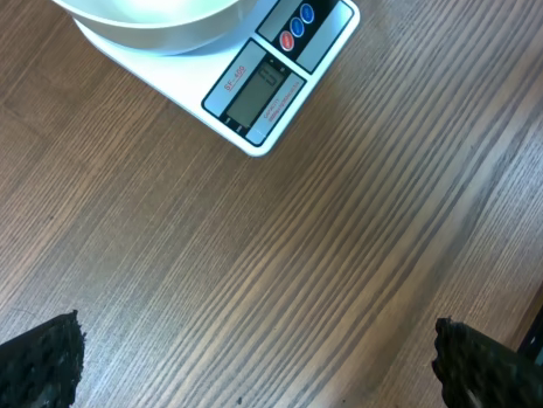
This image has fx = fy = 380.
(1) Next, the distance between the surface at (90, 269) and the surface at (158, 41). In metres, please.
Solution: about 0.175 m
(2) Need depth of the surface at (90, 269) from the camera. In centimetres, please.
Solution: about 28.6 cm
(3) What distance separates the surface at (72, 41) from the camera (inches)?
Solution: about 11.9 in
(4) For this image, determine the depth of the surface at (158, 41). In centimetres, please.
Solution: about 21.8 cm
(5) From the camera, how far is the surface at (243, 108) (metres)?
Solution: about 0.287 m
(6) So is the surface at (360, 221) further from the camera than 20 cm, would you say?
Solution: yes
